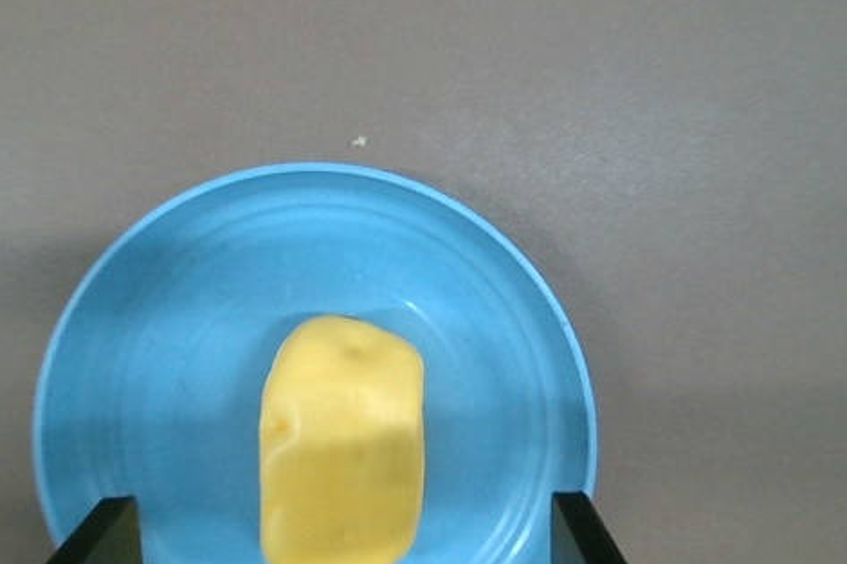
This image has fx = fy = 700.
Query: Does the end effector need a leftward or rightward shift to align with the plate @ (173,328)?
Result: In the photo, the plate @ (173,328) is found to the left of the gripper.
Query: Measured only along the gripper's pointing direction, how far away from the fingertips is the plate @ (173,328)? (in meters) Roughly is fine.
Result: The gripper's remaining advance to be level with the plate @ (173,328) is 0.10 m.
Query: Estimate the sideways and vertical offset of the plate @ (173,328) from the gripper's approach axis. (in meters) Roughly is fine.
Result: To center the plate @ (173,328) on the tool axis, the gripper moves 0.07 m left and 0.02 m up.
